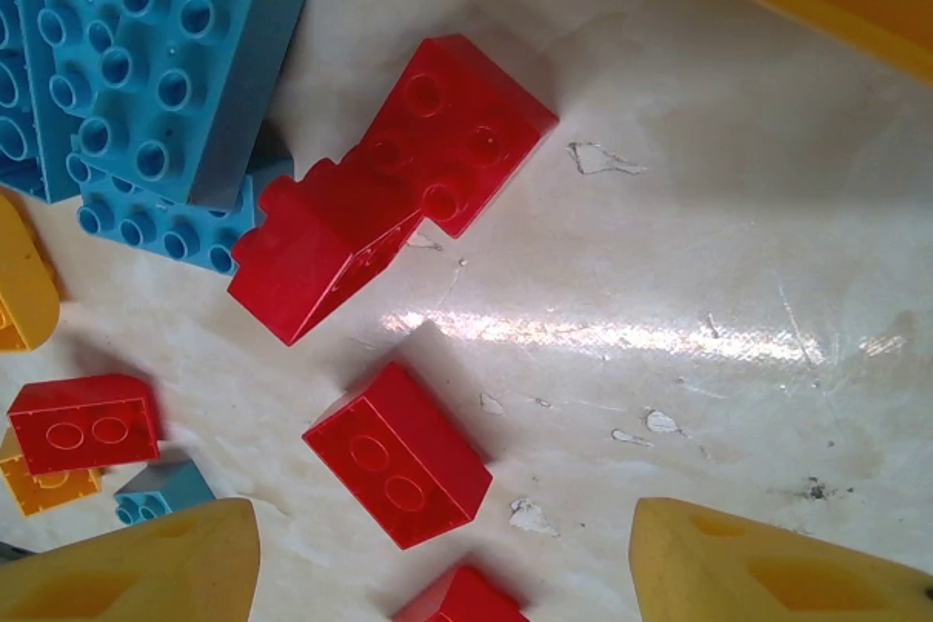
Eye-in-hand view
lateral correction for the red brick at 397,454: left
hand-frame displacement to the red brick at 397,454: 12 mm to the left / 42 mm down / 67 mm forward
